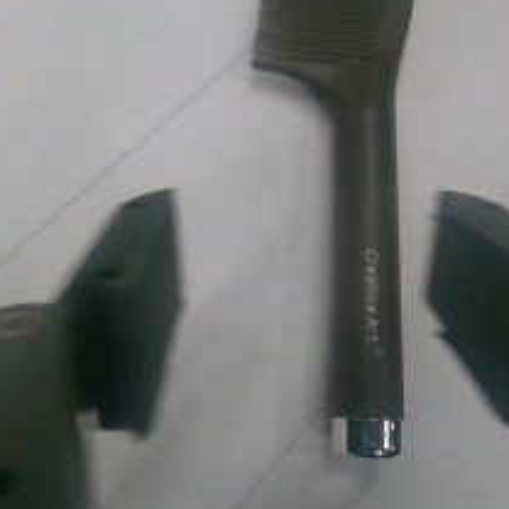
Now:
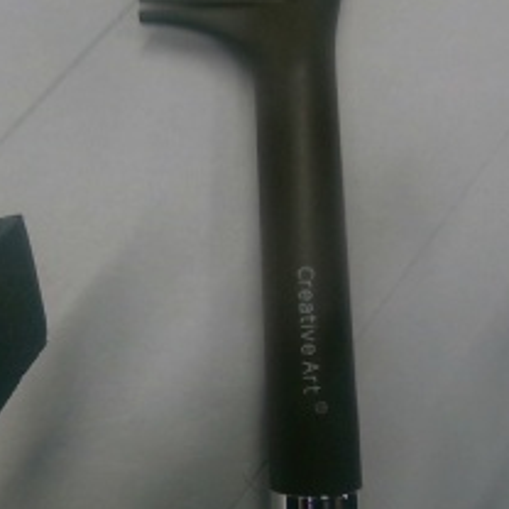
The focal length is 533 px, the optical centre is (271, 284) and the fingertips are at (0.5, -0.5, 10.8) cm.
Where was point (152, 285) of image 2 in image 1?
[245, 261]
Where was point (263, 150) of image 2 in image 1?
[340, 166]
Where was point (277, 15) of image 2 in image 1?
[355, 71]
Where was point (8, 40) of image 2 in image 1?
[150, 70]
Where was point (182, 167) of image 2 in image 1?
[273, 176]
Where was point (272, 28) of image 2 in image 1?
[351, 80]
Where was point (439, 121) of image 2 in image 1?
[469, 159]
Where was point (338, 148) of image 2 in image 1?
[397, 169]
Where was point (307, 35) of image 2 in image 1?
[376, 87]
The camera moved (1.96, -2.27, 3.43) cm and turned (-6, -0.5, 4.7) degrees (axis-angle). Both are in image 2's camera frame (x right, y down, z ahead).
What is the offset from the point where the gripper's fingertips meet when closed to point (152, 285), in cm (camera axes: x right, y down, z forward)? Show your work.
In image 1: (245, 261)
Lens distortion: small
Without the rotation = (245, 261) rotated by (6, 0.5, -4.7) degrees = (245, 207)
Disparity in x = 245 - 152 = 93 px
Pixels from centre = 245 - 271 = -26 px
Depth = (focal length * move right - pixels from centre * move ahead) / disparity = (533 * 1.96 - (-26) * 3.43) / 93 = (1044.68 - (-89.18)) / 93 = 1133.86 / 93 = 12.2 cm
Right of the camera = (x - centre x) * depth / focal length = (152 - 271) * 12.2 / 533 = -2.7 cm
Down from the camera = (y - centre y) * depth / focal length = (285 - 284) * 12.2 / 533 = 0.0 cm
Offset = (right, down, depth) - fingertips = (-2.7, 0.0, 12.2) - (0.5, -0.5, 10.8) = (-3.2, 0.5, 1.4) cm
Is that point where the fingertips would close? maybe
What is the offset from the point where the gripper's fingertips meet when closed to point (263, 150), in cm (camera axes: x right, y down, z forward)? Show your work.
In image 1: (340, 166)
Lens distortion: small
Without the rotation = (340, 166) rotated by (6, 0.5, -4.7) degrees = (334, 100)
Disparity in x = 334 - 263 = 71 px
Pixels from centre = 334 - 271 = 63 px
Depth = (focal length * move right - pixels from centre * move ahead) / disparity = (533 * 1.96 - 63 * 3.43) / 71 = (1044.68 - 216.09) / 71 = 828.59 / 71 = 11.7 cm
Right of the camera = (x - centre x) * depth / focal length = (263 - 271) * 11.7 / 533 = -0.2 cm
Down from the camera = (y - centre y) * depth / focal length = (150 - 284) * 11.7 / 533 = -2.9 cm
Offset = (right, down, depth) - fingertips = (-0.2, -2.9, 11.7) - (0.5, -0.5, 10.8) = (-0.7, -2.4, 0.9) cm
Is that point where the fingertips would close? no
